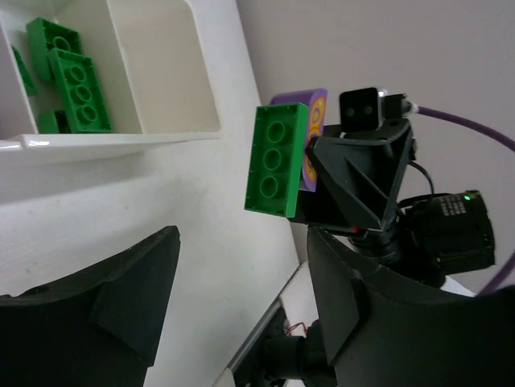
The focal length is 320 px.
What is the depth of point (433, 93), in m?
0.606
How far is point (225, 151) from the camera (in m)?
0.515
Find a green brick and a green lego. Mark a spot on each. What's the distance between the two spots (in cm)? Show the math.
Green brick: pixel (47, 35), depth ≈ 24.3 cm
Green lego: pixel (279, 126), depth ≈ 17.6 cm
Offset in the image plane ≈ 19.7 cm
Depth offset = 24.3 - 17.6 = 6.7 cm
Distance = sqrt(offset in the image plane^2 + depth offset^2) = sqrt(19.7^2 + 6.7^2) = 20.8 cm
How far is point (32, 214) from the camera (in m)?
0.234
